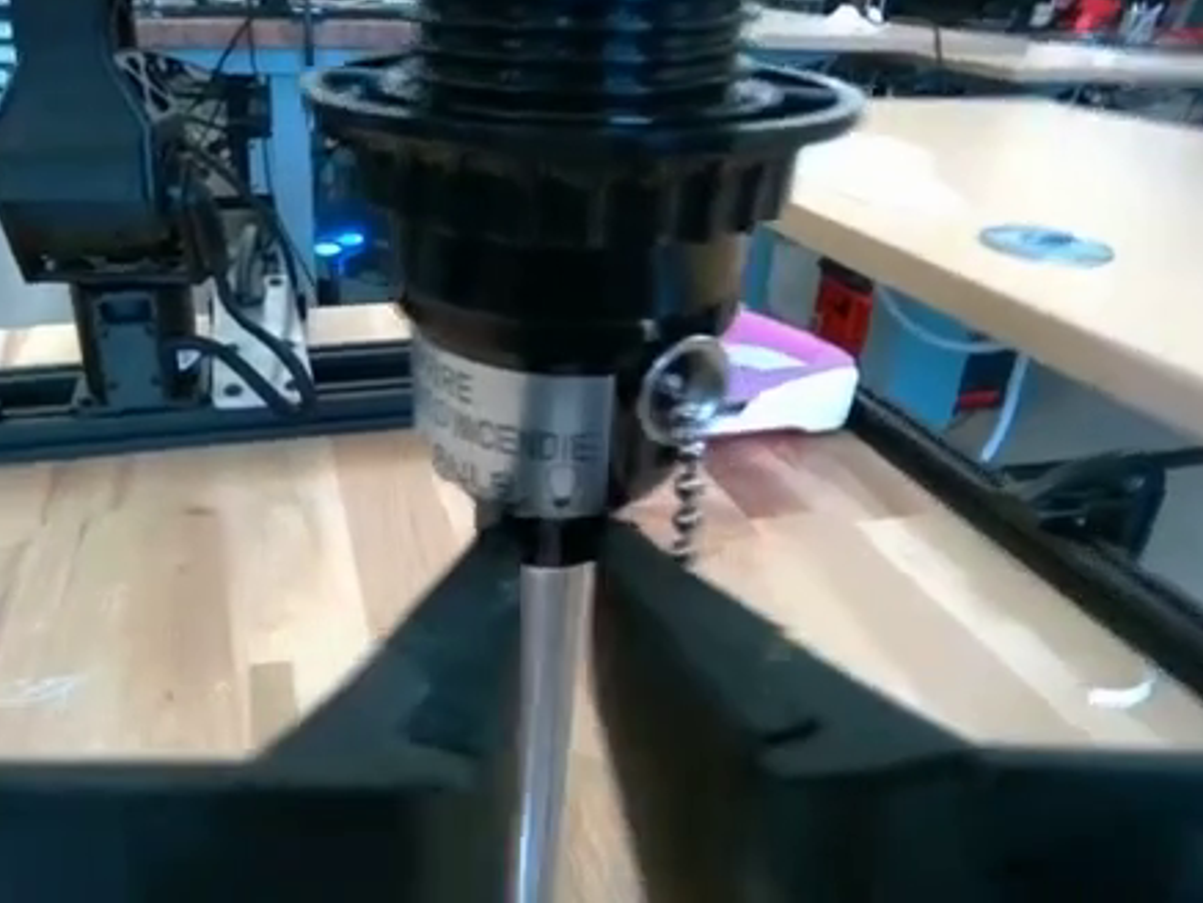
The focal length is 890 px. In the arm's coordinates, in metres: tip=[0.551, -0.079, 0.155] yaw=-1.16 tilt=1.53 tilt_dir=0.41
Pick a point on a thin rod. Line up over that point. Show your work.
Thin rod: at (549, 634)
Going straight down, the gripper lands: below the image
Offset right in the image ≈ -0.002 m
Offset up in the image ≈ -0.007 m (measured parallel to the ground, though from here the point appears above the landing spot)
Image right, in the arm's axes = (cos(yaw), sin(yaw)) = (cos(-1.16), sin(-1.16)) = (0.399, -0.917)
Image up, in the arm's axes = (-sin(yaw), cos(yaw)) = (0.917, 0.399)
Move = offset right × image right + offset up × image up = -0.002 × (0.399, -0.917) + (-0.007) × (0.917, 0.399) = (-0.007, -0.001) m
Goal = tip + move = (0.551, -0.079) + (-0.007, -0.001) = (0.544, -0.080) m
Length of the move = √((-0.007)² + (-0.001)²) = 0.007 m
Lined up before moving (within 0.02 m)? 0.007 < 0.02, so yes
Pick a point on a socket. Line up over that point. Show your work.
Socket: at (573, 240)
Going straight down, the gripper lands: below the image
Offset right in the image ≈ -0.002 m
Offset up in the image ≈ -0.011 m (measured parallel to the ground, though from here the point appears above the landing spot)
Image right, in the arm's axes = (cos(yaw), sin(yaw)) = (cos(-1.16), sin(-1.16)) = (0.399, -0.917)
Image up, in the arm's axes = (-sin(yaw), cos(yaw)) = (0.917, 0.399)
Move = offset right × image right + offset up × image up = -0.002 × (0.399, -0.917) + (-0.011) × (0.917, 0.399) = (-0.011, -0.003) m
Goal = tip + move = (0.551, -0.079) + (-0.011, -0.003) = (0.540, -0.082) m
Length of the move = √((-0.011)² + (-0.003)²) = 0.011 m
Lined up before moving (within 0.02 m)? 0.011 < 0.02, so yes
